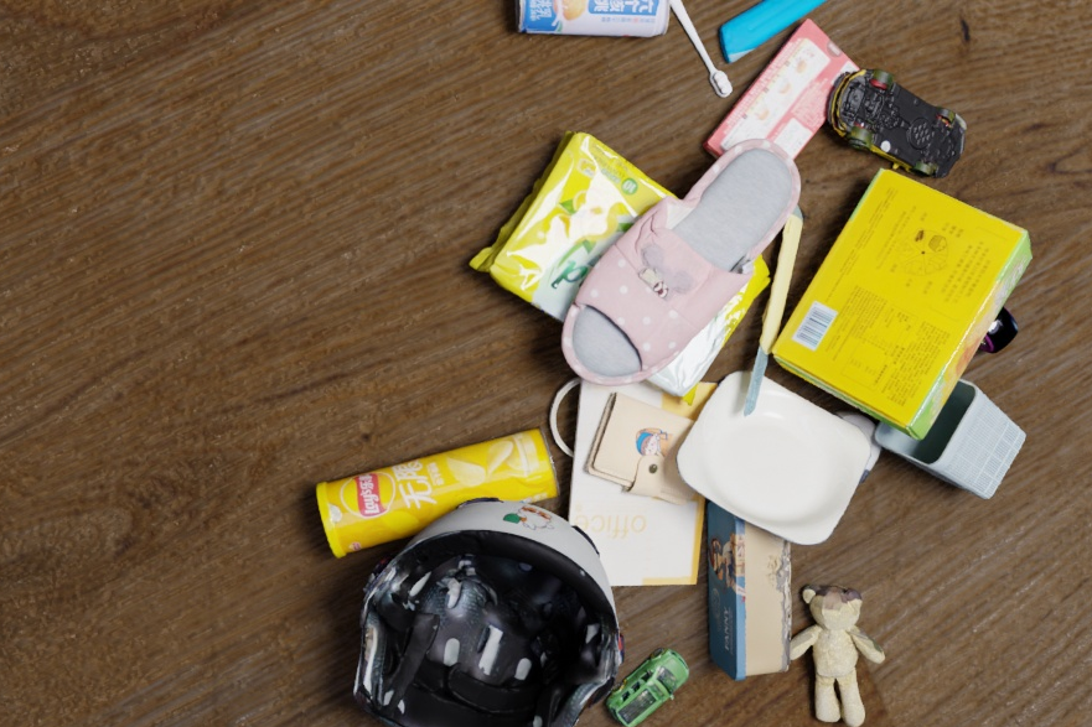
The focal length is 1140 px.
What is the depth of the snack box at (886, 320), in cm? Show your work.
Edges: (965, 202), (845, 402)
Physical size ≈ 22.0 cm
Size in pixels = √((965 − 845)² + (402 − 202)²) = 233 px
Distance = focal length × physical size / size in pixels = 1140 × 22.0 / 233 = 107.6 cm
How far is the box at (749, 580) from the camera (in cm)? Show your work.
Edges: (732, 514), (737, 679)
Physical size ≈ 16.3 cm
Size in pixels = √((737 − 732)² + (679 − 514)²) = 165 px
Distance = focal length × physical size / size in pixels = 1140 × 16.3 / 165 = 112.6 cm
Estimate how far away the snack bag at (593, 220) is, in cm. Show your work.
Edges: (524, 197), (727, 341)
Physical size ≈ 23.1 cm
Size in pixels = √((727 − 524)² + (341 − 197)²) = 249 px
Distance = focal length × physical size / size in pixels = 1140 × 23.1 / 249 = 105.8 cm
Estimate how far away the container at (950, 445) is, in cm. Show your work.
Edges: (878, 424), (998, 487)
Physical size ≈ 13.4 cm
Size in pixels = √((998 − 878)² + (487 − 424)²) = 136 px
Distance = focal length × physical size / size in pixels = 1140 × 13.4 / 136 = 112.3 cm
